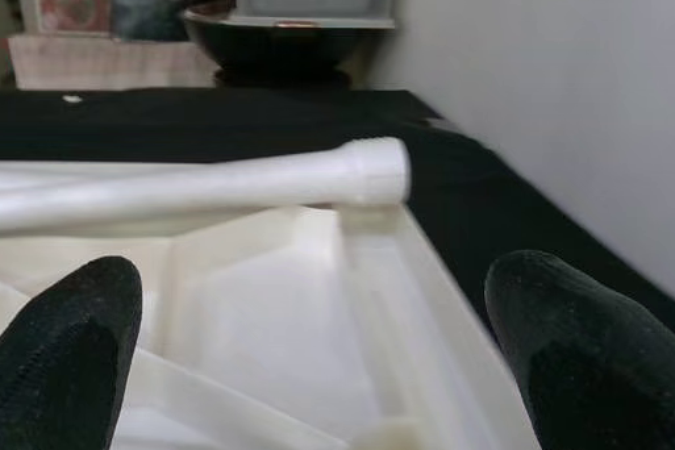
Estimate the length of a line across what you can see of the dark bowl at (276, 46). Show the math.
True size ≈ 27.7 cm
Edges: (187, 29), (344, 60)
Apparent size = √((344 − 187)² + (60 − 29)²) = 160 px
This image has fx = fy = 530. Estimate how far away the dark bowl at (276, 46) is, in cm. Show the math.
Depth = focal length × true size ÷ apparent size = 530 × 27.7 ÷ 160 = 91.8 cm
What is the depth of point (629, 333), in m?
0.069
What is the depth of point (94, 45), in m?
1.095
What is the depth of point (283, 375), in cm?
25.0
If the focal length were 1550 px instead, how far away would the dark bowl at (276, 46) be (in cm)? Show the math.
Depth = focal length × true size ÷ apparent size = 1550 × 27.7 ÷ 160 = 268.3 cm
